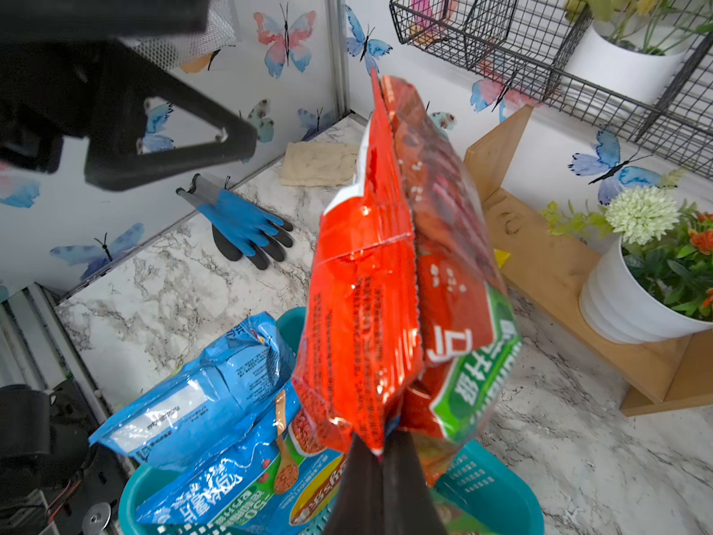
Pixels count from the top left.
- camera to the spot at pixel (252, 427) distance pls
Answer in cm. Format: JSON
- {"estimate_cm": 24.1}
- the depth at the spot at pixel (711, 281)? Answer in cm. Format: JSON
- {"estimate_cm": 28.3}
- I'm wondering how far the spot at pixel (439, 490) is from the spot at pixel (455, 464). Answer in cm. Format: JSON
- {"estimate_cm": 6.4}
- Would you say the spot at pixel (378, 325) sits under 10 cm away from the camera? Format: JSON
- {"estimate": true}
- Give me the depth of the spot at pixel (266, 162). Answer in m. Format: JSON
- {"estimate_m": 0.758}
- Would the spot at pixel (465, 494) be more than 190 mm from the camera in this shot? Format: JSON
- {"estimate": true}
